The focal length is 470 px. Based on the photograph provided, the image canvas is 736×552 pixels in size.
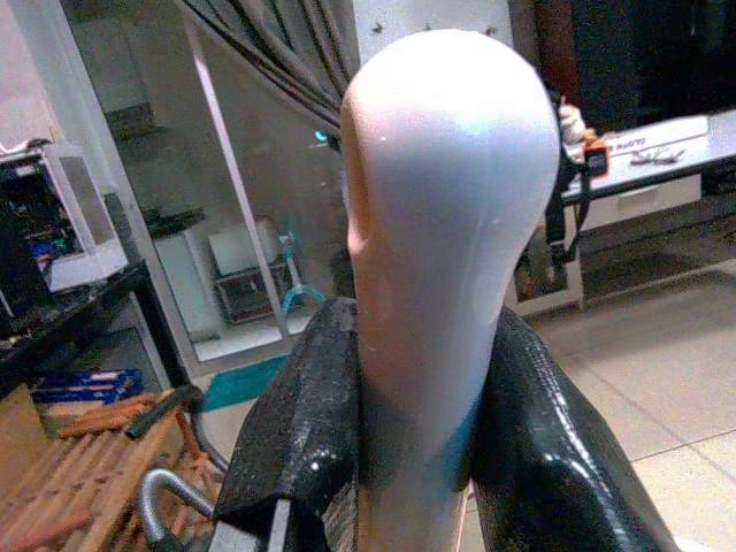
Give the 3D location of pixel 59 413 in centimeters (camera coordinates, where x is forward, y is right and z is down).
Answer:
(119.1, -80.1, 35.4)

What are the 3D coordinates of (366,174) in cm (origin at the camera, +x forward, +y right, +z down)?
(6.1, -0.1, -1.3)

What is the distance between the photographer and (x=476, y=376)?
65mm

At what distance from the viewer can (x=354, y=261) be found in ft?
0.20

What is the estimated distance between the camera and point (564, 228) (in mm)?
1027

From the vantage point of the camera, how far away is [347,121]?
6.4 centimetres

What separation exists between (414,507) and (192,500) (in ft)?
3.64

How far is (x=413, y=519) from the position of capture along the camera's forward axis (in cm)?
7.9

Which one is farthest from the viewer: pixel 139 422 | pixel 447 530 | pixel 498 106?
pixel 139 422

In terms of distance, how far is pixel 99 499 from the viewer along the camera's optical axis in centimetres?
87.1

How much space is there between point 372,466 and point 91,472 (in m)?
1.12

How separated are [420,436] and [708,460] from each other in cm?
136.6

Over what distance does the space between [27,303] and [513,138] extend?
4.591ft

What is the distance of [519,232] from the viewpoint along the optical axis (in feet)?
0.20

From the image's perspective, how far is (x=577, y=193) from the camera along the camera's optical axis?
1.10 metres

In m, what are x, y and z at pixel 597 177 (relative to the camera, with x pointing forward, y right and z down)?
(1.182, 0.569, -0.246)

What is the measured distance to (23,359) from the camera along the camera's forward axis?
1087 mm

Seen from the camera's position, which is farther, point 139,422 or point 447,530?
point 139,422

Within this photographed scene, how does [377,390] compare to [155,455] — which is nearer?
[377,390]

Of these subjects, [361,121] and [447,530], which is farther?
[447,530]

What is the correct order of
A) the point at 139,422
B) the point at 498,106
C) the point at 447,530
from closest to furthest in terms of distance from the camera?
the point at 498,106 < the point at 447,530 < the point at 139,422

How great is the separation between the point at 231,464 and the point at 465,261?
0.04 meters
